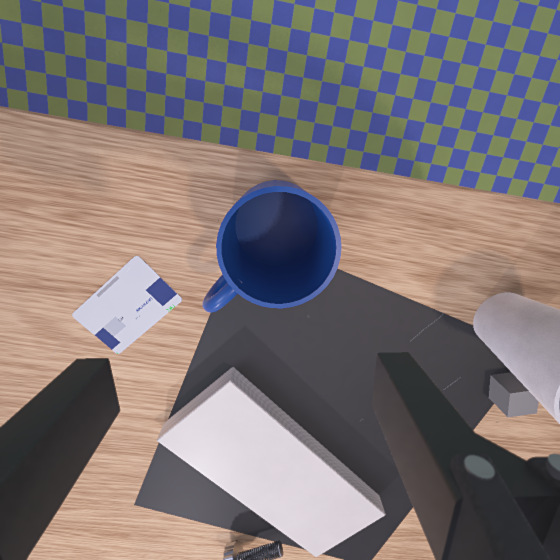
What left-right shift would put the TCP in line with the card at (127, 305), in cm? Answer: left by 12.1
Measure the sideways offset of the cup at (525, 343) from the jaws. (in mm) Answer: right by 190
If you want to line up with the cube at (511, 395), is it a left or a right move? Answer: right
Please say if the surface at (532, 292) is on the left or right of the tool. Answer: right
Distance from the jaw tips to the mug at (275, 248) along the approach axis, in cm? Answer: 17.8
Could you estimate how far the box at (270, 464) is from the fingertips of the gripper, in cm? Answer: 26.9
